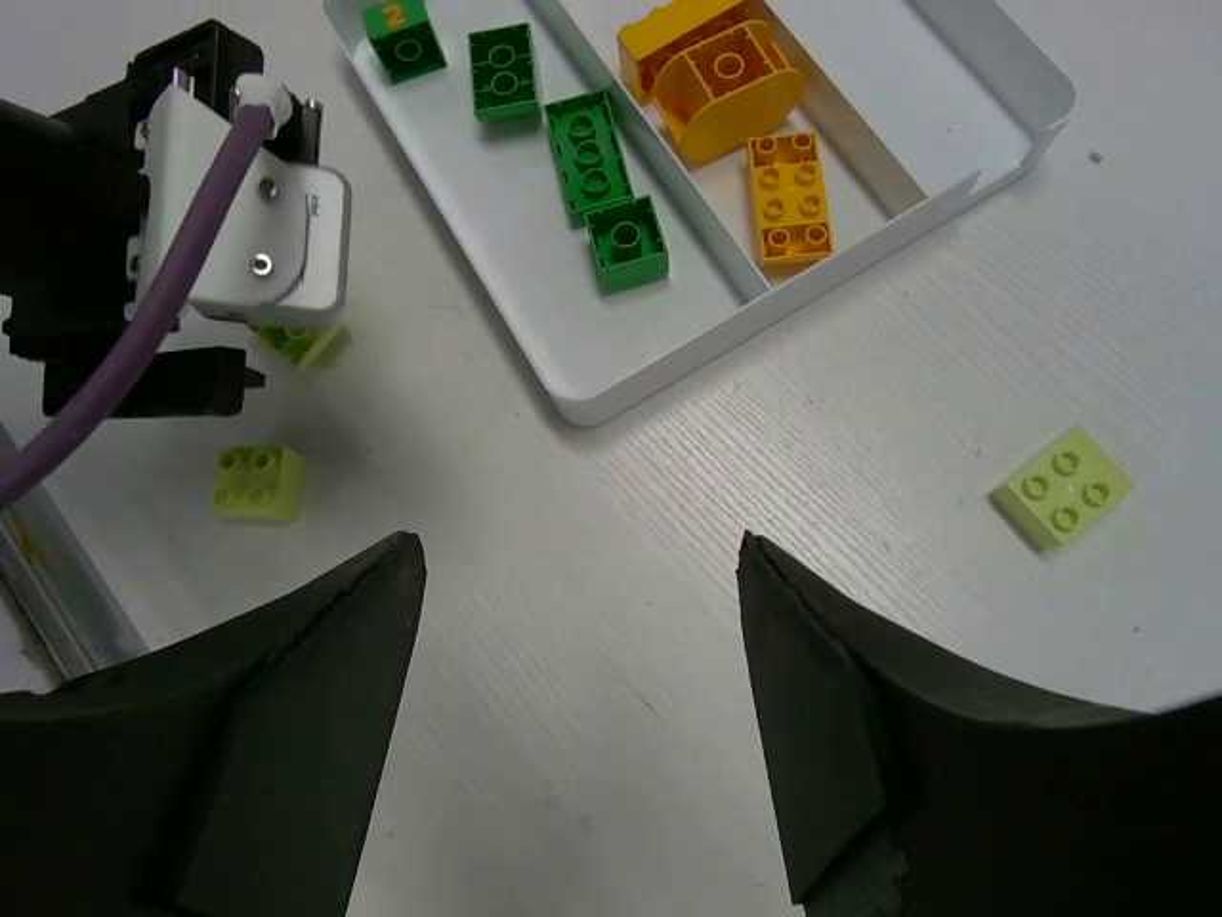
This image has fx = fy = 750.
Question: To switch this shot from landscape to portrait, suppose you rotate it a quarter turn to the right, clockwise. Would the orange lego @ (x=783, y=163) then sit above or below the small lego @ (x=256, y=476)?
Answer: below

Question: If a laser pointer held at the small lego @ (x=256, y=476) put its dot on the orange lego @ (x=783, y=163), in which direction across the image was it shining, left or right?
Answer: right

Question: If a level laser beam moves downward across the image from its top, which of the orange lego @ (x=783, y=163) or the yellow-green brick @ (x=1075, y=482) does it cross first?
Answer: the orange lego

